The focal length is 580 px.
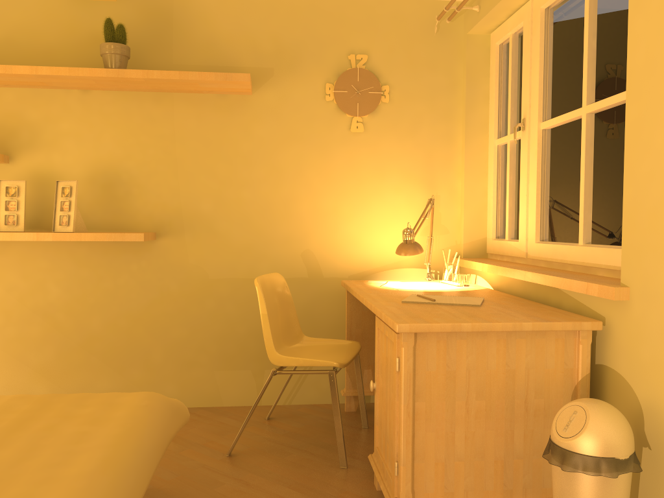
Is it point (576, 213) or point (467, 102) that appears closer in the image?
point (576, 213)

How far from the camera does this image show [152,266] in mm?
3151

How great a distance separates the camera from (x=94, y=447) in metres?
1.53

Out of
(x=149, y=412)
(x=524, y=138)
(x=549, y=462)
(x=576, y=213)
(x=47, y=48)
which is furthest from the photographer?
(x=47, y=48)

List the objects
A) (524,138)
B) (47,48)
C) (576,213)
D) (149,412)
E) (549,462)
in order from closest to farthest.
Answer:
(549,462), (149,412), (576,213), (524,138), (47,48)

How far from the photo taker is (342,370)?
3.29 meters

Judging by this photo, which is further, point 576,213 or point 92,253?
point 92,253

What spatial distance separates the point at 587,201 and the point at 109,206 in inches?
93.3

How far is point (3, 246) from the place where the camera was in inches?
121

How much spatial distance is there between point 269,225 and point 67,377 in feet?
4.50

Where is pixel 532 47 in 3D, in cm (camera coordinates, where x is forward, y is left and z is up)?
(269, -94, 94)

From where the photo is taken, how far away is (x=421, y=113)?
327 cm

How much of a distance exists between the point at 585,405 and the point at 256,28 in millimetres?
2527

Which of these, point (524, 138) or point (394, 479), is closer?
point (394, 479)

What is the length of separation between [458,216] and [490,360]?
62.2 inches

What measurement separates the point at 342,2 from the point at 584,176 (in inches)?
67.3

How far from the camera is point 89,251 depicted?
3.11m

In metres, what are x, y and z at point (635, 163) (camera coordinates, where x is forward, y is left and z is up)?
(1.74, -0.92, 0.26)

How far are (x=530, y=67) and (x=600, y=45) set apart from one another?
551mm

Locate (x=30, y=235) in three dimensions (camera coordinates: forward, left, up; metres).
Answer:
(2.79, 1.46, 0.07)

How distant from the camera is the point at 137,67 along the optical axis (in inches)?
122

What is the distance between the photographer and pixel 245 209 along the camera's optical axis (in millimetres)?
3192

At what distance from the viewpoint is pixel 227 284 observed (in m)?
3.20
